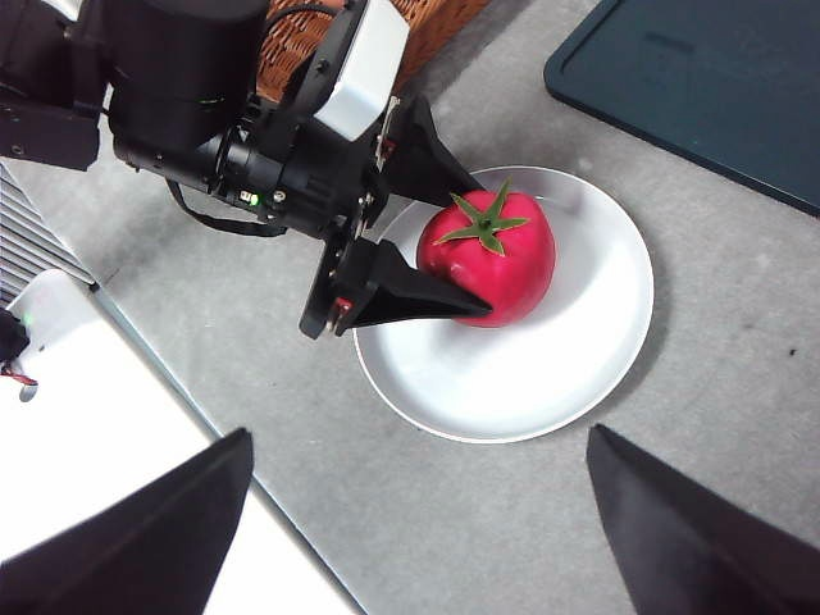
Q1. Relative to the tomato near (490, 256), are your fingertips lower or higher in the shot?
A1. The fingertips are lower in the shot.

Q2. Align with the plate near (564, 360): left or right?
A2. Pretty sure it's right.

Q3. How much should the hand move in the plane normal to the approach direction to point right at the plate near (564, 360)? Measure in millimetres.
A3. Go 84 millimetres to the right and 80 millimetres down.

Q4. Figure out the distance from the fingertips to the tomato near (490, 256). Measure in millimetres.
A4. 191 millimetres away.

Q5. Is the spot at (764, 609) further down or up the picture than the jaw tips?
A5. The spot at (764, 609) is further down in the picture.

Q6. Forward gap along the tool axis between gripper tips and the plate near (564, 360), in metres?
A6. The plate near (564, 360): 0.198 metres.

